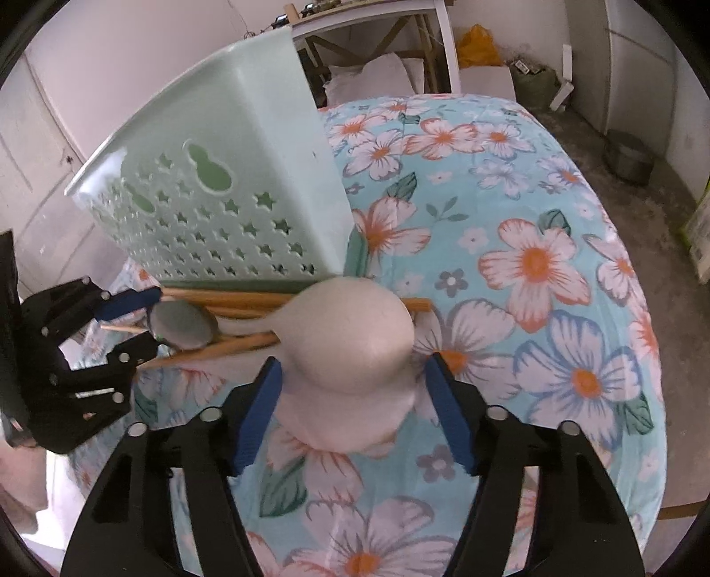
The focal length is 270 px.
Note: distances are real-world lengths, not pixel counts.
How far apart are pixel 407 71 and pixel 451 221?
4.722 ft

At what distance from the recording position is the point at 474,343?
0.121 m

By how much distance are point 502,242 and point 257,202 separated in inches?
5.35

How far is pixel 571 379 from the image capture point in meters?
0.093

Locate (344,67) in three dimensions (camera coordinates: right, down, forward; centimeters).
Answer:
(-3.8, -123.7, 111.8)

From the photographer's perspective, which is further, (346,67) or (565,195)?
(346,67)

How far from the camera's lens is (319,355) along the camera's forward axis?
0.114m

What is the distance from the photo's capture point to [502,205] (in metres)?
0.156

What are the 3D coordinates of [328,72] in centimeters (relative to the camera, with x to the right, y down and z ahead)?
(-16.5, -159.1, 148.3)

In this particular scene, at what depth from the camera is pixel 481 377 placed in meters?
0.112

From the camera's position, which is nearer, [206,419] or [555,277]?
[206,419]

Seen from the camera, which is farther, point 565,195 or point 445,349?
point 565,195

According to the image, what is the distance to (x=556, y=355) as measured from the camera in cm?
10.2

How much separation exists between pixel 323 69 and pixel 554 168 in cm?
207.1

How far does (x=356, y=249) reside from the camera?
6.53 inches

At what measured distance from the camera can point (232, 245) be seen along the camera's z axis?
0.139 m

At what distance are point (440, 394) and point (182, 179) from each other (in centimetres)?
14.4
